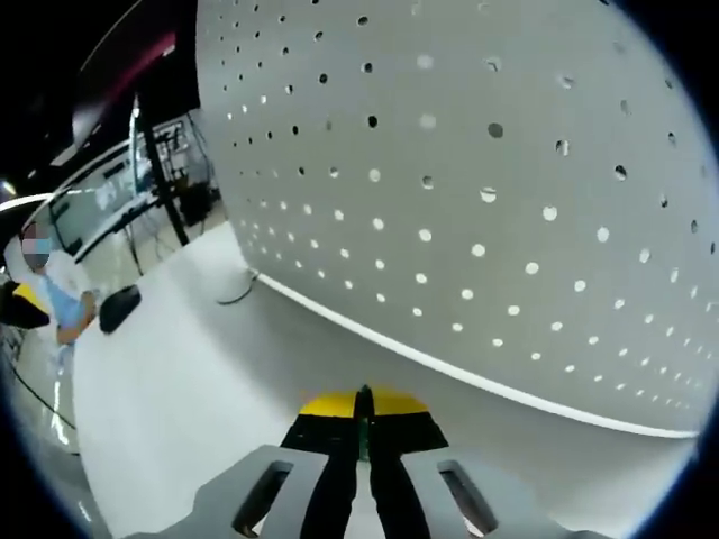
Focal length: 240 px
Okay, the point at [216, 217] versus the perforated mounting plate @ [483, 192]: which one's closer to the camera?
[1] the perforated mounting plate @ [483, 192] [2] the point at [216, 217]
1
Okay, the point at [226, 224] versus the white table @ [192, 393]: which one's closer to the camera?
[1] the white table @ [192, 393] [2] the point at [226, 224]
1
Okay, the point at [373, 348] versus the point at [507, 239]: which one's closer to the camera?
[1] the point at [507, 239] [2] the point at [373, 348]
1
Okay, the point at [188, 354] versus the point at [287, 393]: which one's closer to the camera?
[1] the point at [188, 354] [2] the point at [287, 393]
2
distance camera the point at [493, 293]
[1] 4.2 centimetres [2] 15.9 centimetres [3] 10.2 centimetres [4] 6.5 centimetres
3
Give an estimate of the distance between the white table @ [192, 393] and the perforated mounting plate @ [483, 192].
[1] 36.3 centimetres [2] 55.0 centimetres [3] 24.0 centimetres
3
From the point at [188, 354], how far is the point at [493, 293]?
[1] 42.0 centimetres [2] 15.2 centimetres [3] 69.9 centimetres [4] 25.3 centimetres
4
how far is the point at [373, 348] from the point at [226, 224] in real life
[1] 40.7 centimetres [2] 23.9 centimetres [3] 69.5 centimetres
1
